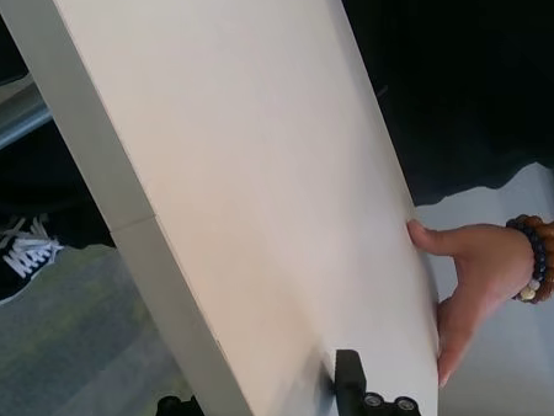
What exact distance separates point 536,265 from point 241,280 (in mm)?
369

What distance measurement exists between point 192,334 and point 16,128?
0.304 metres

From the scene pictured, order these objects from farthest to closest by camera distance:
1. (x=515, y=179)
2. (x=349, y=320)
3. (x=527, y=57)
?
(x=515, y=179) > (x=527, y=57) > (x=349, y=320)

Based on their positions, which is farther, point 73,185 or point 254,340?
point 73,185

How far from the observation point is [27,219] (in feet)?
3.002

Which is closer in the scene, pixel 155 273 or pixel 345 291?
pixel 155 273

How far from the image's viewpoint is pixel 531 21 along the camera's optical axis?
1.574ft

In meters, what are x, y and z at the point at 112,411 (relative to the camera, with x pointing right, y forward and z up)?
(-0.369, 1.045, -0.458)

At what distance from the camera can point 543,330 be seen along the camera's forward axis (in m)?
1.287

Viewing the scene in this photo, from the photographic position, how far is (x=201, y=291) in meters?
0.119

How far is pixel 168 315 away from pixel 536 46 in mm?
495

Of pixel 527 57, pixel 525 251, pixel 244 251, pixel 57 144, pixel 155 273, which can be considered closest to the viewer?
pixel 155 273

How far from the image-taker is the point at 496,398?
138.5 cm

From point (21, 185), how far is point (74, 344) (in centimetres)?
43.4

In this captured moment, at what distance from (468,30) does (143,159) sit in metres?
0.483

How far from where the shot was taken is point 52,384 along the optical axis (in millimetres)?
933

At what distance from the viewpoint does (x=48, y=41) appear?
10.2 centimetres

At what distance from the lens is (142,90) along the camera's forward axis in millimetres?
119

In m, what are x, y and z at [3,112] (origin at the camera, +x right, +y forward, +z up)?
(-0.203, 0.351, 0.071)

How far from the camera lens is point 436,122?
570 mm

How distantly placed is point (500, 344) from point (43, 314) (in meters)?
1.167

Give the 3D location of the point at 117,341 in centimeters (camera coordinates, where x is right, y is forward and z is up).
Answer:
(-38.0, 112.2, -31.9)

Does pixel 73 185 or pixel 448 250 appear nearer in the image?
pixel 448 250
